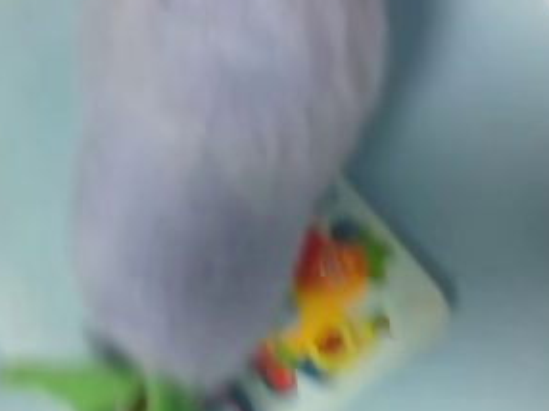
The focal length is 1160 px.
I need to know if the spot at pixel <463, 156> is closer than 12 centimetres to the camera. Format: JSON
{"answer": false}

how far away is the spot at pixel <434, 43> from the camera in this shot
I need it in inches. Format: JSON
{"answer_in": 10.7}

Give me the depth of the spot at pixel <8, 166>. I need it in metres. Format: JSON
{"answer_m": 0.274}

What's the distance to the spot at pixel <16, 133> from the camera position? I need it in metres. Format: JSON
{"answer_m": 0.274}

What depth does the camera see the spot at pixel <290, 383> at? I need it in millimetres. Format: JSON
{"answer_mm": 269}

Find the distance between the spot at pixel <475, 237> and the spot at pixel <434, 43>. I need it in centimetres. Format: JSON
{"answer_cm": 4.5}

